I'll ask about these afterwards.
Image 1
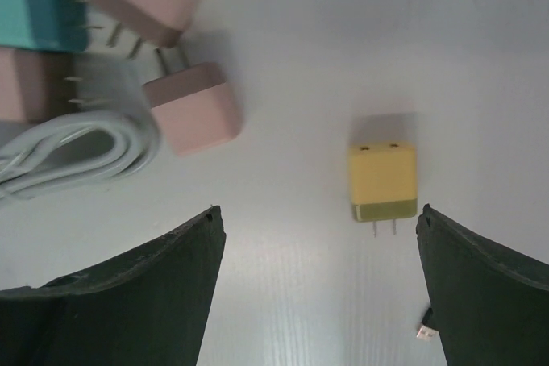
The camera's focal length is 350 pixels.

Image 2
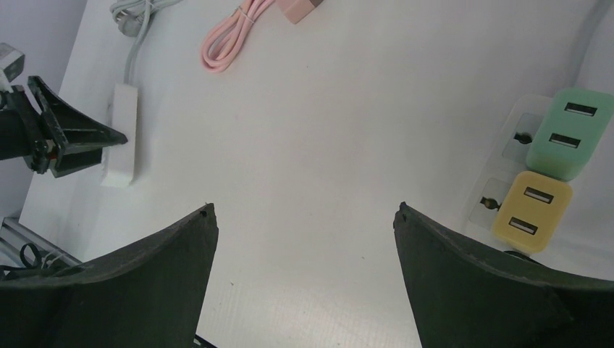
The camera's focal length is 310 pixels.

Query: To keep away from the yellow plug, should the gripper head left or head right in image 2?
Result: left
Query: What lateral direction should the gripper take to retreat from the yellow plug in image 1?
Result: left
